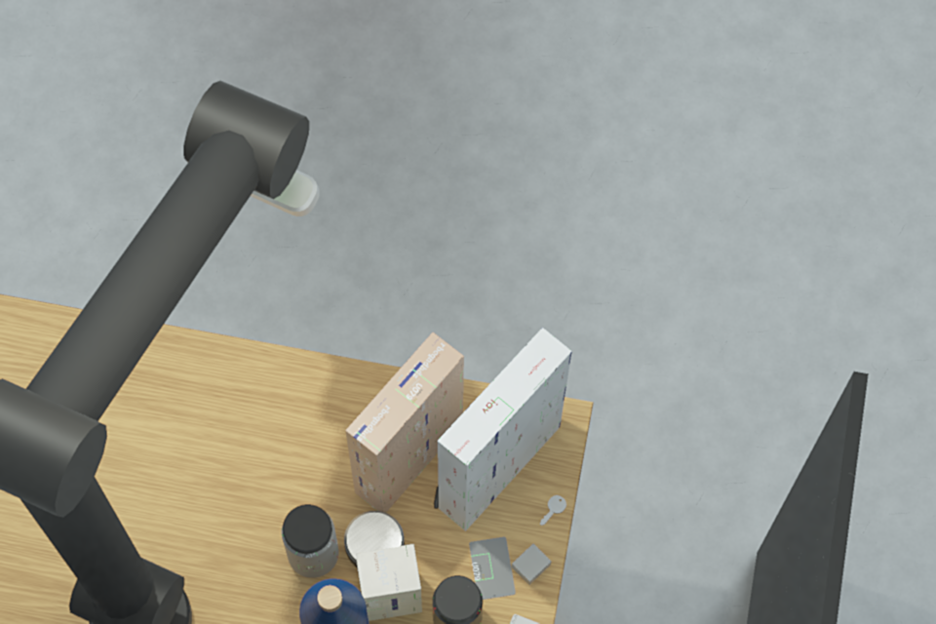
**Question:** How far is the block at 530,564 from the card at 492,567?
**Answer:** In the real scene, the block at 530,564 and the card at 492,567 are separated by 0.06 m, point to point.

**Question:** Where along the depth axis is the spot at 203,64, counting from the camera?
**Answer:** From where the picture was taken, the spot at 203,64 is about 3.97 m away.

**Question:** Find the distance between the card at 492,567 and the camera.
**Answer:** From the look of it, the card at 492,567 is 2.94 m from the camera.

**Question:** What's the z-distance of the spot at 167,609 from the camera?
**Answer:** The distance between the lens and the spot at 167,609 is 2.76 m.

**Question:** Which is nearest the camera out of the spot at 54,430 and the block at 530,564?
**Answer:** In the depth comparison of the spot at 54,430 and the block at 530,564, the closer one is the spot at 54,430.

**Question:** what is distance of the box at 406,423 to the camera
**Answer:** The distance between the lens and the box at 406,423 is 2.72 m.

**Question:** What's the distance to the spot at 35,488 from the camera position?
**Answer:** The camera depth at the spot at 35,488 is 2.11 m.

